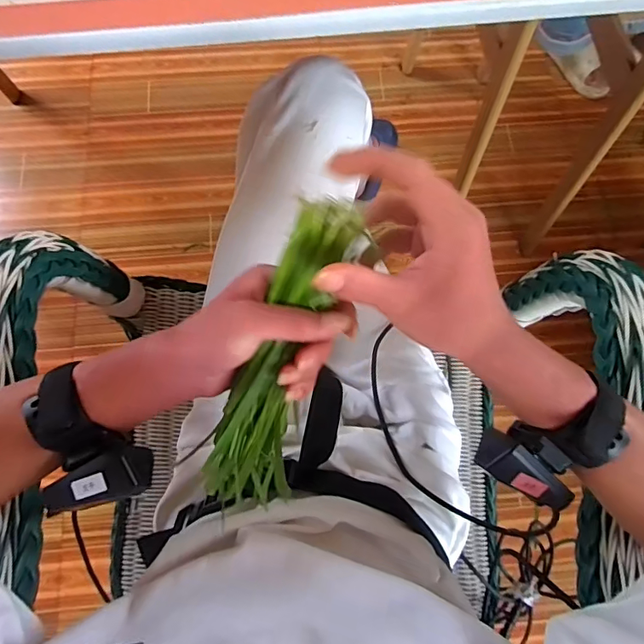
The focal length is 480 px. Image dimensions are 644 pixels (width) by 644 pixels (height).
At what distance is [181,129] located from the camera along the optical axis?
3.963 ft

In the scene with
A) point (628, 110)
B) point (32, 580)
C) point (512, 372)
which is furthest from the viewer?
point (628, 110)

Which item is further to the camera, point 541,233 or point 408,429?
point 541,233

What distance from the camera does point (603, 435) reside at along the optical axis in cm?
29.9

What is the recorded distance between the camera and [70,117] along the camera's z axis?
1195mm

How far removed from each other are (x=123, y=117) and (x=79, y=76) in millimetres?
155

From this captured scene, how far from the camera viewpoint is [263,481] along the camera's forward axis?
353 mm

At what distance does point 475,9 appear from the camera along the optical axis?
396 mm

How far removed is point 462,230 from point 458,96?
1171 millimetres

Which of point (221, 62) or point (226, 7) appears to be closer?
point (226, 7)

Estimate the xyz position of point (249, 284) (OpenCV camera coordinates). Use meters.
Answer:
(-0.047, -0.024, 0.313)

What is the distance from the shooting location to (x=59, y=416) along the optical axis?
0.299 m

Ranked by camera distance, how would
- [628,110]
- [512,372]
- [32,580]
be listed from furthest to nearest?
1. [628,110]
2. [32,580]
3. [512,372]

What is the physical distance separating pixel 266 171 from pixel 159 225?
0.730 m

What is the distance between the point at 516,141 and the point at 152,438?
3.664 feet

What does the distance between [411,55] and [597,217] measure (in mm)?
612

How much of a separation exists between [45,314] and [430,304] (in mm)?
962

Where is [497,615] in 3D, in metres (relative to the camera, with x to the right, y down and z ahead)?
(0.209, 0.350, 0.577)

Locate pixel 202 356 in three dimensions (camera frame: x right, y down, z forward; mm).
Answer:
(-74, 21, 299)

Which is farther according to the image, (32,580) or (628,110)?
(628,110)

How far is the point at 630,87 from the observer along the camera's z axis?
2.372 feet

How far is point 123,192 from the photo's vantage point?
1.158 m

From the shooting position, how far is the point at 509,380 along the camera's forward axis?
306mm
